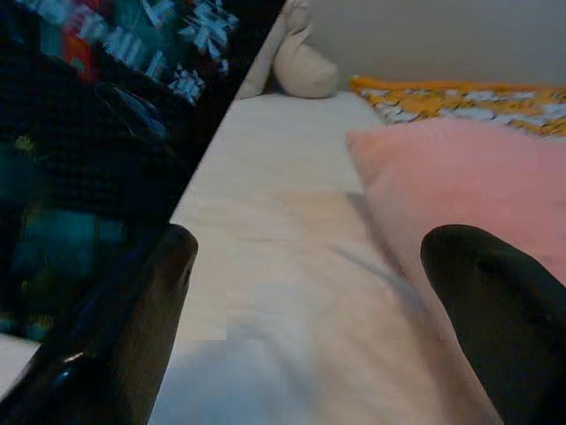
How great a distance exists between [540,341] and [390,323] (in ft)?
0.850

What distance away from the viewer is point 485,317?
7.6cm

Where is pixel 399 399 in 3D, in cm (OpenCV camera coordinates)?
(8.1, 12.8, 24.7)

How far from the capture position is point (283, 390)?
0.826 ft

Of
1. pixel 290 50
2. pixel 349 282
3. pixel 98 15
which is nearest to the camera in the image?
pixel 98 15

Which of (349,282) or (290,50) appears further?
(290,50)

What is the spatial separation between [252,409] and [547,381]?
216mm

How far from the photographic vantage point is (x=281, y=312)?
31.3 centimetres

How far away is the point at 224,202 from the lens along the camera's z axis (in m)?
0.495

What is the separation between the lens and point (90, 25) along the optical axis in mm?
108

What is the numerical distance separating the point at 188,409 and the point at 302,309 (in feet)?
0.397

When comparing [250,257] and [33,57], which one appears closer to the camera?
[33,57]

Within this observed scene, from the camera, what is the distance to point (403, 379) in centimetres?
26.0

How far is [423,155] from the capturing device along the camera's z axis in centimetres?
33.4

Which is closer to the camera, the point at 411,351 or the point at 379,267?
the point at 411,351

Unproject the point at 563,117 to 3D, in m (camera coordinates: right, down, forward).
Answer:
(0.720, -0.244, 0.914)

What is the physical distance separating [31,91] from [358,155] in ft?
1.212

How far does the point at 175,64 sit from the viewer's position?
0.373 feet

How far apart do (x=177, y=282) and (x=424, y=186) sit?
0.853 ft

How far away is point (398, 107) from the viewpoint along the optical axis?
97.8cm

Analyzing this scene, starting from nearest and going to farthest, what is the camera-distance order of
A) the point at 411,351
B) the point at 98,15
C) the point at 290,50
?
the point at 98,15, the point at 411,351, the point at 290,50

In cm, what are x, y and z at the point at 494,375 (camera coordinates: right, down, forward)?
(4.4, 3.4, 7.5)

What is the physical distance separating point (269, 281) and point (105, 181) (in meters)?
0.247
